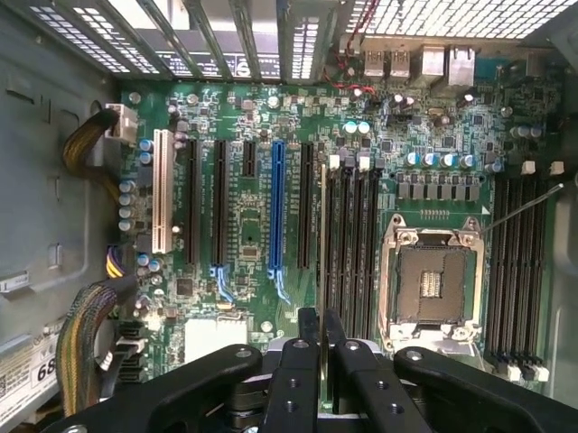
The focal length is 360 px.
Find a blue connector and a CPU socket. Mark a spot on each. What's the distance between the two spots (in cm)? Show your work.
Blue connector: pixel (277, 203), depth ≈ 25.1 cm
CPU socket: pixel (433, 284), depth ≈ 26.1 cm
Gap across the image ≈ 12.9 cm
Depth gap = 26.1 − 25.1 = 1.0 cm
Straight-line distance = √(gap across the image² + depth gap²) = √(12.9² + 1.0²) = 12.9 cm
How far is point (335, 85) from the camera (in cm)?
24.7
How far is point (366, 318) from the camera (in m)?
0.260
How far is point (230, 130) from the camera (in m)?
0.255
